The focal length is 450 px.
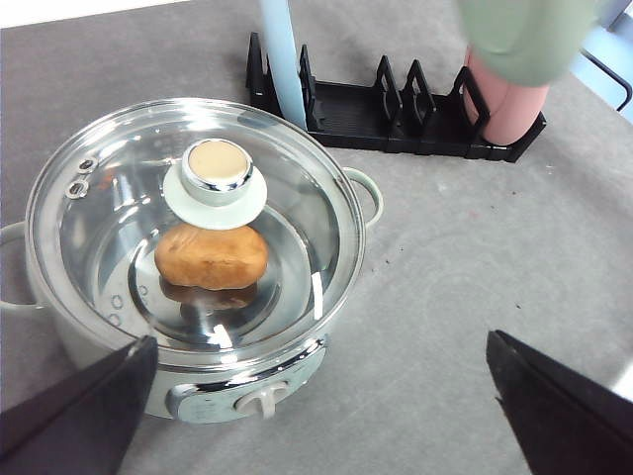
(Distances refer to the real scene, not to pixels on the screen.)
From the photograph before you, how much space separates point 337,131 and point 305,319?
0.36m

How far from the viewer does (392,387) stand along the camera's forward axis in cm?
44.6

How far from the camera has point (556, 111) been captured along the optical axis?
31.68 inches

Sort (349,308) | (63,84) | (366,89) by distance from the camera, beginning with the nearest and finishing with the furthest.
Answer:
(349,308) → (63,84) → (366,89)

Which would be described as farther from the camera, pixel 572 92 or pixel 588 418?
pixel 572 92

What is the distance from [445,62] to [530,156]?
0.23m

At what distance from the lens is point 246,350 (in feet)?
0.98

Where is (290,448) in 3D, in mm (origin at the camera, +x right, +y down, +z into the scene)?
(-34, 185, 393)

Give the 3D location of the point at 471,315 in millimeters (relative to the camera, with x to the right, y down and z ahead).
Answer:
(162, 90, 514)

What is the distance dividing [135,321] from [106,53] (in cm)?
41.6

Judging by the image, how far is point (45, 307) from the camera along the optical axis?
0.29 m

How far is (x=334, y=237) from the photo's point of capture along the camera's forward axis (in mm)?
390

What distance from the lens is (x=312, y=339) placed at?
319mm

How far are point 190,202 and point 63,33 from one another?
49.0 centimetres

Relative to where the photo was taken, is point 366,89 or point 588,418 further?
point 366,89

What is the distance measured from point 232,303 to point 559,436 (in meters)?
0.35

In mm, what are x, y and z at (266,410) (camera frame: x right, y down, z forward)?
(-45, 123, 320)

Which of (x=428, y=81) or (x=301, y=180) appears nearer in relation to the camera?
(x=301, y=180)

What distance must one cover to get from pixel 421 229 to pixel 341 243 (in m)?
0.23

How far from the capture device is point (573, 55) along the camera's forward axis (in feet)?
1.38

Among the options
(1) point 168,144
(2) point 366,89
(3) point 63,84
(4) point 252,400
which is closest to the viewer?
(4) point 252,400

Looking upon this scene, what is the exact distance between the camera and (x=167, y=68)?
0.63 meters

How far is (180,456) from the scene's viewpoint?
0.37 m
